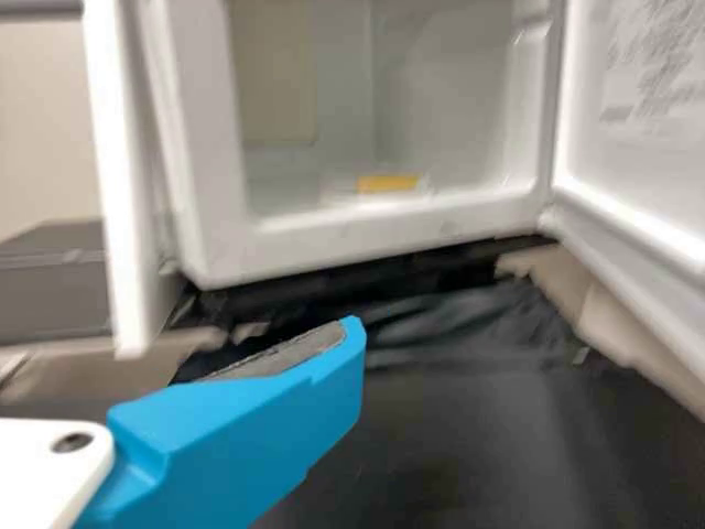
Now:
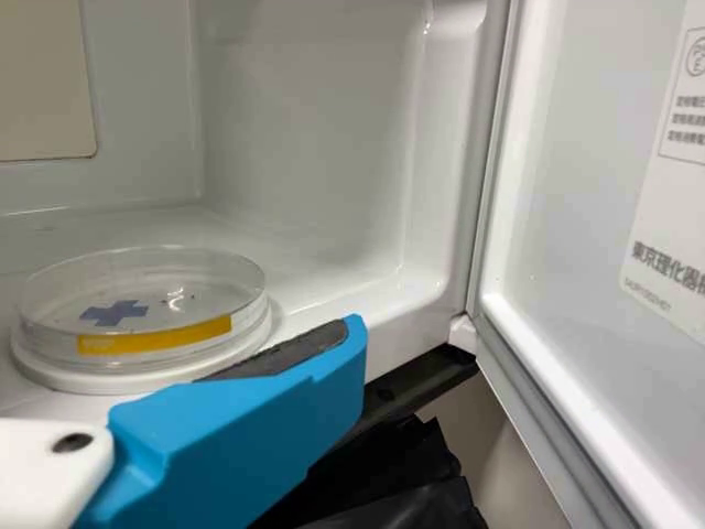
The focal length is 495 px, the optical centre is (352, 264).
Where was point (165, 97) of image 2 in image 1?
[357, 103]
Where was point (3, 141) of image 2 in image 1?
[271, 133]
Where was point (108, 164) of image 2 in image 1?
[323, 146]
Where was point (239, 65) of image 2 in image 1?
[403, 78]
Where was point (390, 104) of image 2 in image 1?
[497, 86]
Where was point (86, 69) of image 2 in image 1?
[316, 89]
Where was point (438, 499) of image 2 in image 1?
[526, 297]
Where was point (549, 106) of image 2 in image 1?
[580, 71]
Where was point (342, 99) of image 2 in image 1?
[468, 88]
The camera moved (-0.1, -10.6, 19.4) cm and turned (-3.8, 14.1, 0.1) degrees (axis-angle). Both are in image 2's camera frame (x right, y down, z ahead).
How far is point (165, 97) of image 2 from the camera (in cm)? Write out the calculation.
Match in image 1: (357, 103)
Lens distortion: small
With the camera's turn undone = (357, 103) rotated by (3.8, -14.1, -0.1) degrees = (231, 61)
Shift in x = 231 - 165 = 66 px
Pixels from centre = 231 - 352 = -121 px
Depth = (focal length × move right - pixels from centre × move ahead) / shift = (495 × (-0.1) - (-121) × 19.4) / 66 = (-49.5 - (-2347.4)) / 66 = 2297.9 / 66 = 34.8 cm
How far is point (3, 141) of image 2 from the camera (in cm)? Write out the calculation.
Match in image 1: (271, 133)
Lens distortion: small
With the camera's turn undone = (271, 133) rotated by (3.8, -14.1, -0.1) degrees = (134, 86)
Shift in x = 134 - 3 = 131 px
Pixels from centre = 134 - 352 = -218 px
Depth = (focal length × move right - pixels from centre × move ahead) / shift = (495 × (-0.1) - (-218) × 19.4) / 131 = (-49.5 - (-4229.2)) / 131 = 4179.7 / 131 = 31.9 cm
